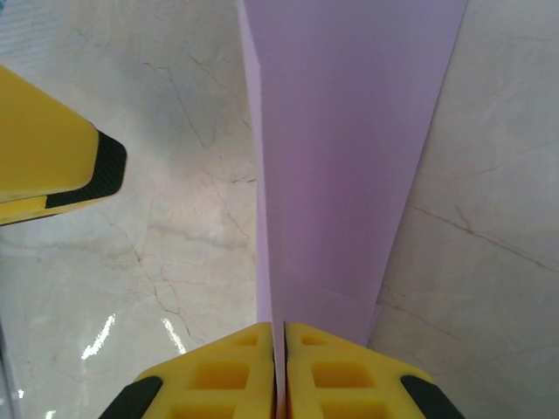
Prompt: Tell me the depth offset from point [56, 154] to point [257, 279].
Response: 59 millimetres

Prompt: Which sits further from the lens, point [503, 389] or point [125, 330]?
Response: point [125, 330]

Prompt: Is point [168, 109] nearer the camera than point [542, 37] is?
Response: no

